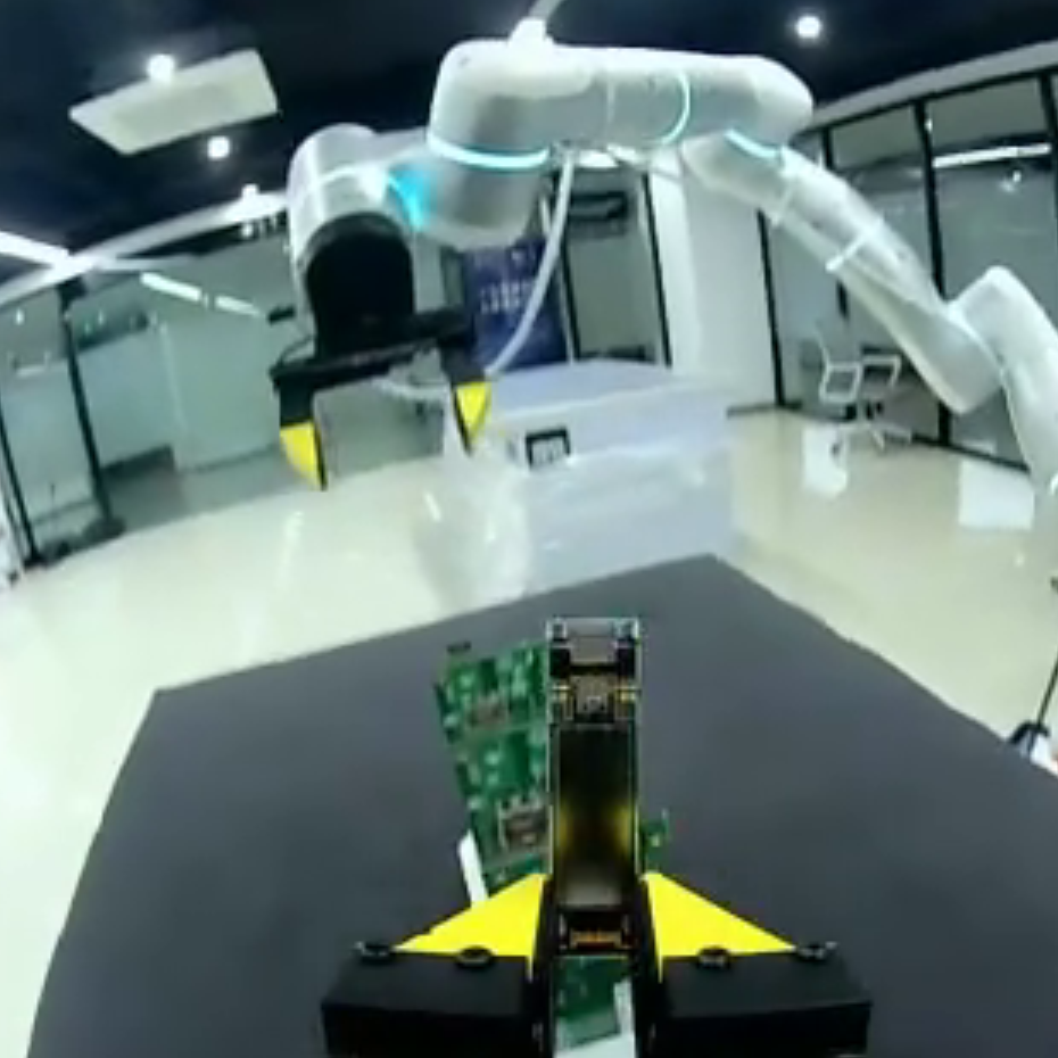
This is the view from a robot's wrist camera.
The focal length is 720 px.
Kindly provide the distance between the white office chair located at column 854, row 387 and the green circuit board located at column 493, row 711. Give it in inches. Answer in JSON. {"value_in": 207.2}
